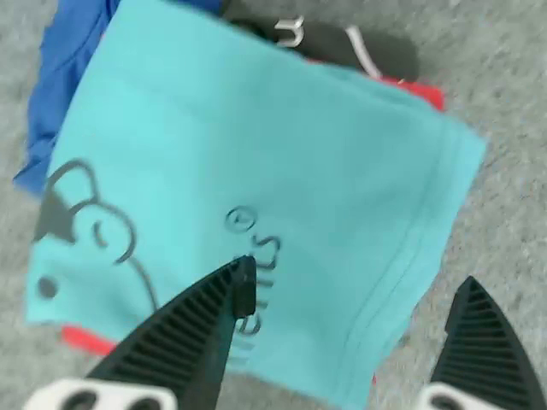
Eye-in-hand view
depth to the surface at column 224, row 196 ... 153 mm
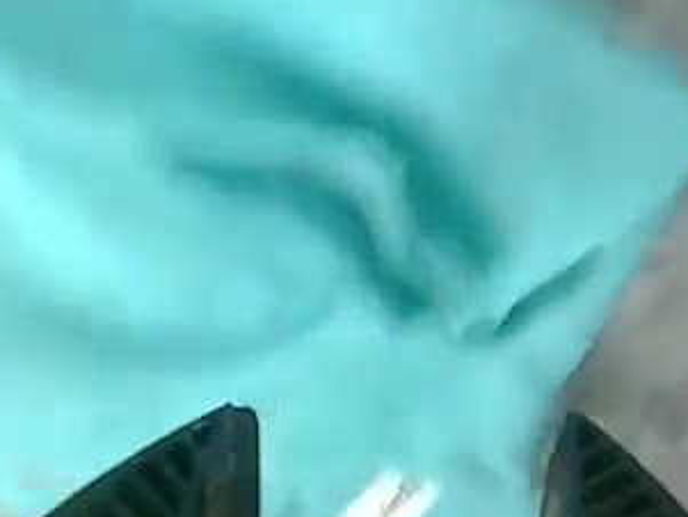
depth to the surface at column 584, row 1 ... 169 mm
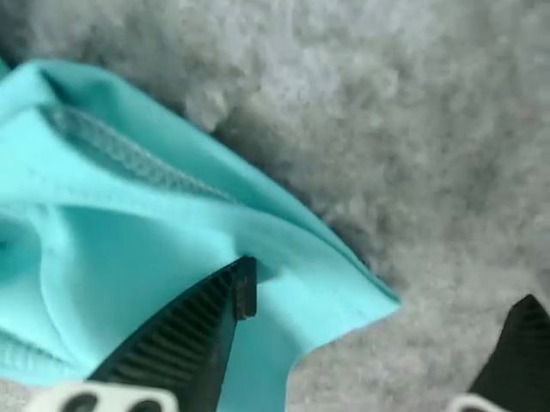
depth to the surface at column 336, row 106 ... 92 mm
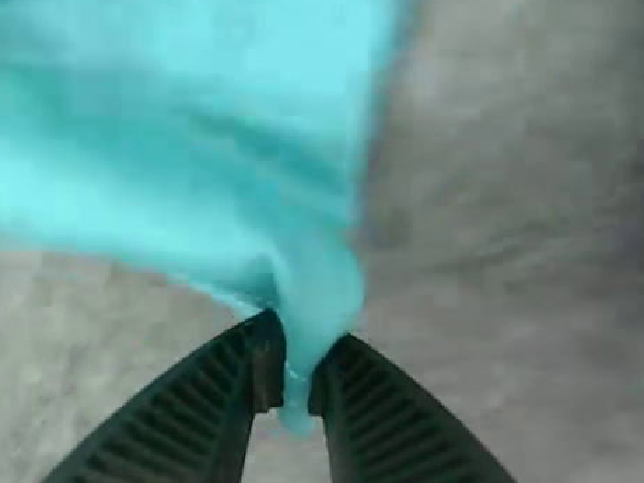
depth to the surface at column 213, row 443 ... 95 mm
